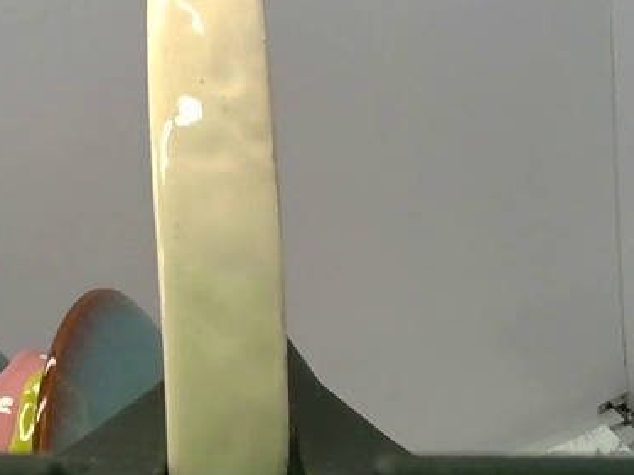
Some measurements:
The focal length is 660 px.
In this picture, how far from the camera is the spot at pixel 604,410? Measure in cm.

82.4 cm

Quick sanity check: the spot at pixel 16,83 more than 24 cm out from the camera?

yes

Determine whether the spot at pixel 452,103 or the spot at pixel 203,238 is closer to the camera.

the spot at pixel 203,238

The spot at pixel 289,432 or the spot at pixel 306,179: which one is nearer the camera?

the spot at pixel 289,432

